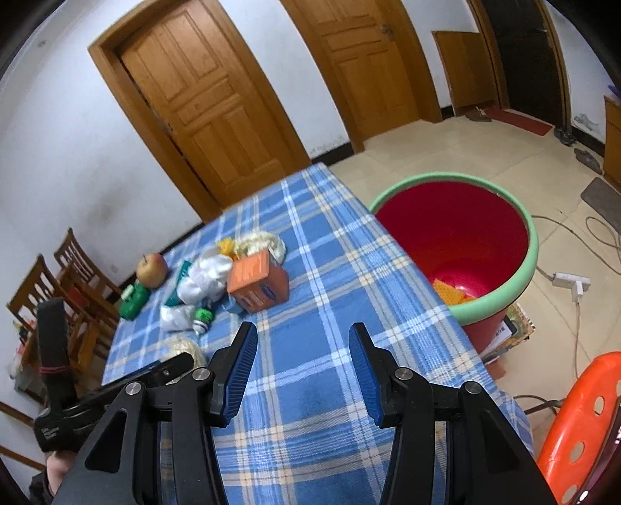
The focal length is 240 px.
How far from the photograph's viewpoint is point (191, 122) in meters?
1.522

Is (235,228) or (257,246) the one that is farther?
(235,228)

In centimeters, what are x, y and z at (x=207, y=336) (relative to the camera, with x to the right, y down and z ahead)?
(-12.0, 8.6, 26.8)

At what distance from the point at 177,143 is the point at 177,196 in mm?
489

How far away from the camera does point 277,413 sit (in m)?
0.170

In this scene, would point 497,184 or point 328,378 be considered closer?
point 328,378

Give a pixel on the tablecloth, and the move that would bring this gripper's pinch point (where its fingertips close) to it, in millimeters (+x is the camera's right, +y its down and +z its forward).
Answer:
(310, 388), offset (3, 62, 46)

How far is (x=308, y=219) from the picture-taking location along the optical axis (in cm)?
34.0

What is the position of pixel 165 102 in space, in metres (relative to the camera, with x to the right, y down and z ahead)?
(-1.126, -1.312, 1.344)

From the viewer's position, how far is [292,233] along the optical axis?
0.334m

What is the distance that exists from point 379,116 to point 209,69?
4.893 ft

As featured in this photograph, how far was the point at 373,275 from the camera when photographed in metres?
0.227

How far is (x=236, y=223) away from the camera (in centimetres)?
44.0

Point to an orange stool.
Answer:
[582, 419]

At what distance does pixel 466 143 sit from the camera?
4.189ft

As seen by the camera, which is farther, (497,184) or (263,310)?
(497,184)

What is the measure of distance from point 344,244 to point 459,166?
1.384 meters

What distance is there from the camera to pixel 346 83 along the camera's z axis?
1534 millimetres

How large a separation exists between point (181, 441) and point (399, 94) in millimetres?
2435
